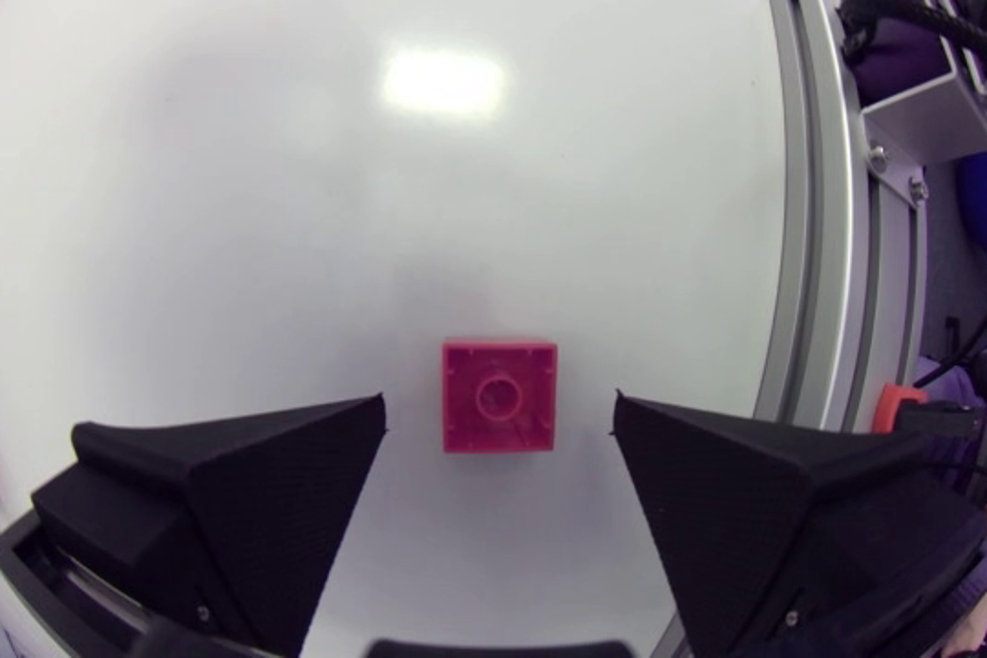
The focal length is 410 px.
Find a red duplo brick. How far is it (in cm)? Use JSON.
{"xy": [499, 395], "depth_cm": 11.6}
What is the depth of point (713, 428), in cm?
6.4
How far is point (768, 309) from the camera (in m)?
0.146
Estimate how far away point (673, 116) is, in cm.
14.1
